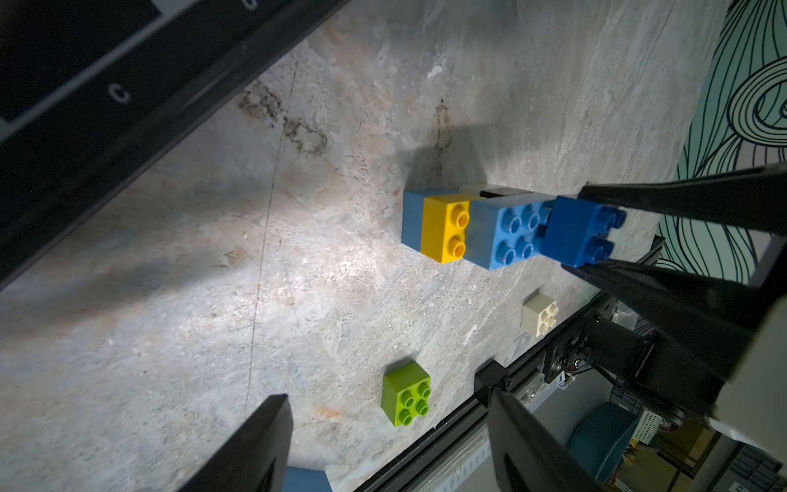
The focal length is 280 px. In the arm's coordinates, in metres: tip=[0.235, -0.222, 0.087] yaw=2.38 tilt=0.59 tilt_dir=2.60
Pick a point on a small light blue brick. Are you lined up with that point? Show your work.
Small light blue brick: at (506, 226)
Spot straight below the gripper: (313, 303)
Gap right in the picture ≈ 0.083 m
Gap up in the picture ≈ 0.043 m
Picture right, in the arm's axes = (cos(yaw), sin(yaw)) = (cos(2.38), sin(2.38)) = (-0.724, 0.690)
Picture up, in the arm's axes = (-sin(yaw), cos(yaw)) = (-0.690, -0.724)
Move = gap right · picture right + gap up · picture up = 0.083 · (-0.724, 0.690) + 0.043 · (-0.690, -0.724) = (-0.090, 0.026) m
Target = tip + move = (0.235, -0.222) + (-0.090, 0.026) = (0.145, -0.196) m
Length of the move = √((-0.090)² + 0.026²) = 0.094 m
Lined up (within 0.02 m)? 0.094 ≥ 0.02, so no
